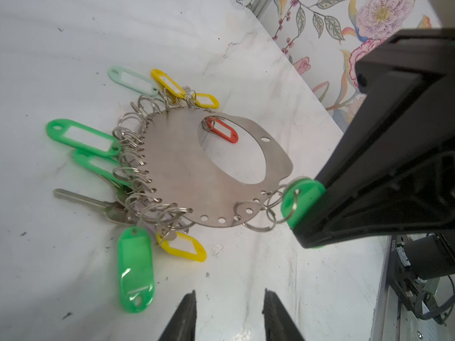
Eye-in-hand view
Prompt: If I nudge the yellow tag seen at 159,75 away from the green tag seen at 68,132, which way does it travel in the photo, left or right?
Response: right

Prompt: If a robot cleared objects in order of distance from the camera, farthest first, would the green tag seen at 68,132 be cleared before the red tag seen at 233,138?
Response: no

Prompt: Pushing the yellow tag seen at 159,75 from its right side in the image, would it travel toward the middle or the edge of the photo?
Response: the edge

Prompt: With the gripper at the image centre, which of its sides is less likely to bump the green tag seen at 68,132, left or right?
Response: right

